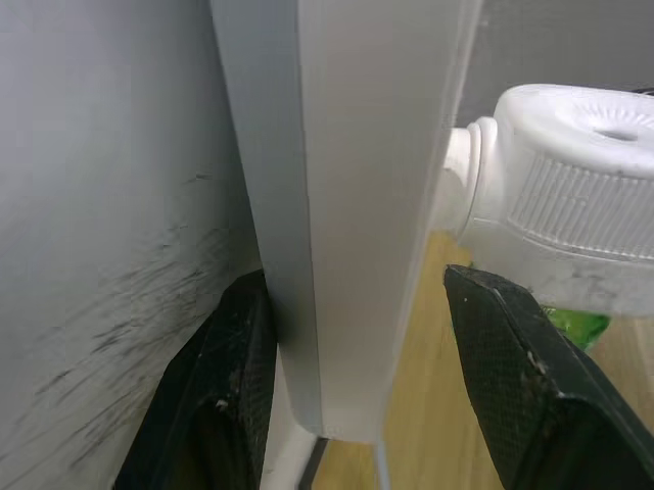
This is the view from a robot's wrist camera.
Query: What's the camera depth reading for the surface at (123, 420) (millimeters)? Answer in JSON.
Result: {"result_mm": 81}
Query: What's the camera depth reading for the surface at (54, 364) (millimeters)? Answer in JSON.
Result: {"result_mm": 65}
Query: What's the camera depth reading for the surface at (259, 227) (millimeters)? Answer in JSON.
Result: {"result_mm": 70}
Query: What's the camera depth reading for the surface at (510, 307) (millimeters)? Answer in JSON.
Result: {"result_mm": 71}
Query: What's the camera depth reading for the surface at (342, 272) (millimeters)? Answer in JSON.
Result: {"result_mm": 76}
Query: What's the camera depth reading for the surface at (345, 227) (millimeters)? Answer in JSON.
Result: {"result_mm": 69}
